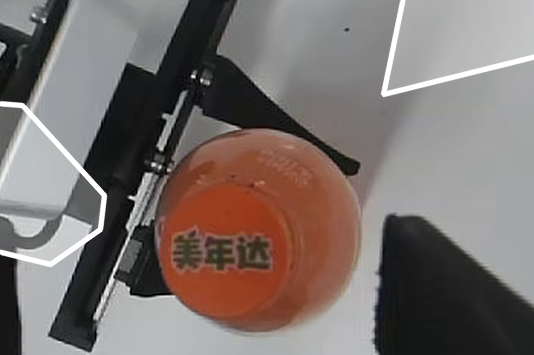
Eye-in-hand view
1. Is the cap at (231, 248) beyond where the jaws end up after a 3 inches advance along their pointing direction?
No.
